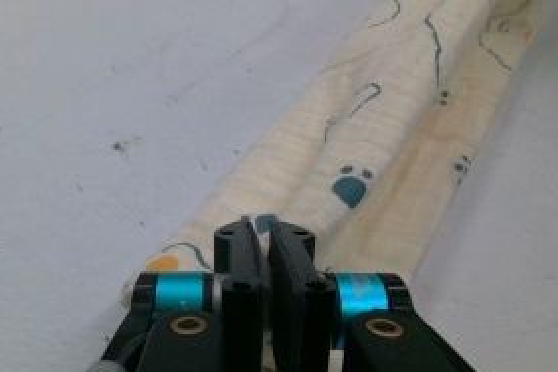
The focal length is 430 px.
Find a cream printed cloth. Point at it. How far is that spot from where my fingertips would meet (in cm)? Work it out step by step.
Where the fingertips would meet: at (254, 266), depth ~ 11.4 cm
Cream printed cloth: at (353, 171), depth ~ 13.6 cm
Forward = object depth - fingertip depth = 13.6 - 11.4 = 2.2 cm
Right of the fingertips ~ 3.3 cm
Down from the fingertips ~ -2.9 cm
Total distance = sqrt(forward**2 + right**2 + down**2) = sqrt(2.2**2 + 3.3**2 + (-2.9)**2) = 4.9 cm
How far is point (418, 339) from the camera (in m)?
0.067
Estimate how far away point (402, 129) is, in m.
0.152
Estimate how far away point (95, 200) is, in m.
0.172
